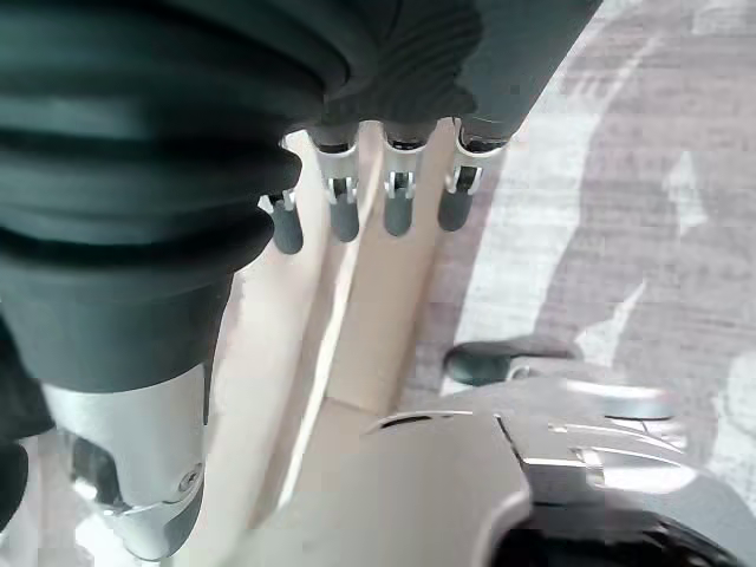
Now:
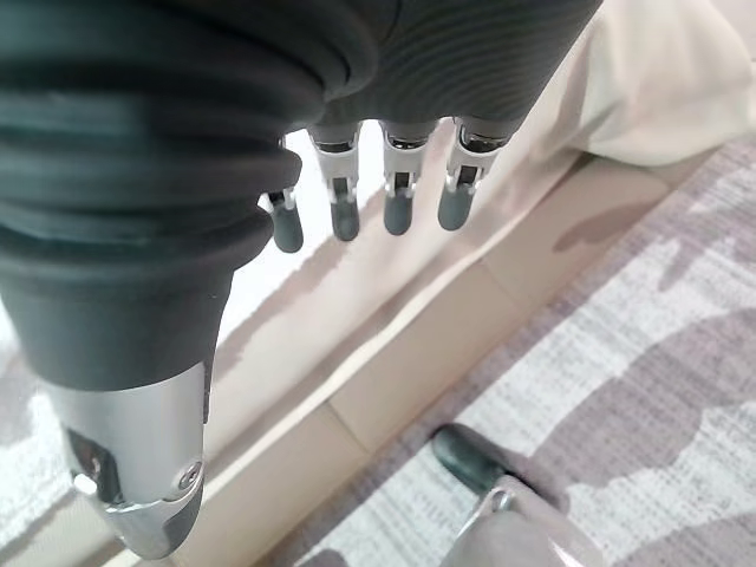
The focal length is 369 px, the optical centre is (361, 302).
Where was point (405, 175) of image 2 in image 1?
on the gripper
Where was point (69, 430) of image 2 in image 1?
on the gripper
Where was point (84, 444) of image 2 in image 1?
on the gripper
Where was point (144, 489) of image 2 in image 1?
on the gripper
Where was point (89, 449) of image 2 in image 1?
on the gripper
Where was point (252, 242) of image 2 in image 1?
on the gripper
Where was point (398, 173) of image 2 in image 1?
on the gripper
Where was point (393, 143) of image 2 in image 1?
on the gripper
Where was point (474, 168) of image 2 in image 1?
on the gripper
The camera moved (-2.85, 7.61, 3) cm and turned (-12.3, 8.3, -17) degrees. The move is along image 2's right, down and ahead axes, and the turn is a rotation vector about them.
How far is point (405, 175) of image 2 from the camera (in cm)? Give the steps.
Match in image 1: it moves with the camera, so can't triangulate
Depth ≈ 14.4 cm
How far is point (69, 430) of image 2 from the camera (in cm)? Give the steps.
Match in image 1: it moves with the camera, so can't triangulate
Depth ≈ 6.4 cm
